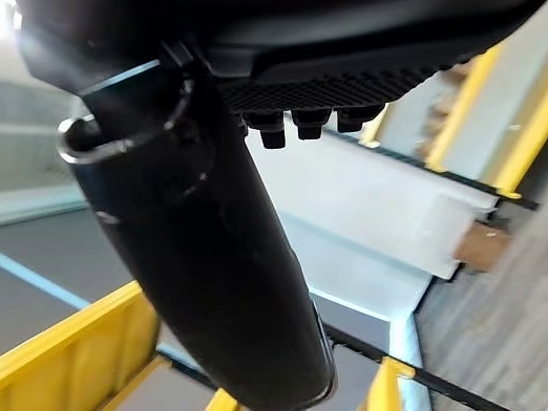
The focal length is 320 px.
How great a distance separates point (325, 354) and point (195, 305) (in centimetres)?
4.4

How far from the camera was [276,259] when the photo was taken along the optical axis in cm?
6.4

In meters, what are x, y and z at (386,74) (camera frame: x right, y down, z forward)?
(0.021, -0.024, 0.060)

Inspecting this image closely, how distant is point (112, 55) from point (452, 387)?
115.2 centimetres

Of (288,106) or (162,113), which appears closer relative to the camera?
(162,113)

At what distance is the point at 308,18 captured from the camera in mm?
46

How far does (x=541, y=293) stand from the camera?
1324 millimetres

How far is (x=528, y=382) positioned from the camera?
117.6 cm

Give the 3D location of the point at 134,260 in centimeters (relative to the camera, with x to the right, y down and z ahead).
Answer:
(-2.5, 1.0, 5.7)

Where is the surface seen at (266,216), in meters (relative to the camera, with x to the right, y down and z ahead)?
(-0.002, 0.002, 0.062)

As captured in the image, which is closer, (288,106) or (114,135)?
(114,135)

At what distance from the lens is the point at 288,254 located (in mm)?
67

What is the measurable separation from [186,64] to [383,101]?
0.046m

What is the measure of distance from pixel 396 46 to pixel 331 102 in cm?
2.4

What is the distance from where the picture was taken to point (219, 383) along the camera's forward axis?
7.4 cm

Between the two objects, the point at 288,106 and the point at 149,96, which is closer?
the point at 149,96

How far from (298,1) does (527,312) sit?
5.905 ft

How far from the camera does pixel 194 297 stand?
0.060 meters

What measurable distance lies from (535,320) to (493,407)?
66.1 cm

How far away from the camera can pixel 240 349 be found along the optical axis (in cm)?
6.8

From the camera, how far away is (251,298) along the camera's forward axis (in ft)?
0.206
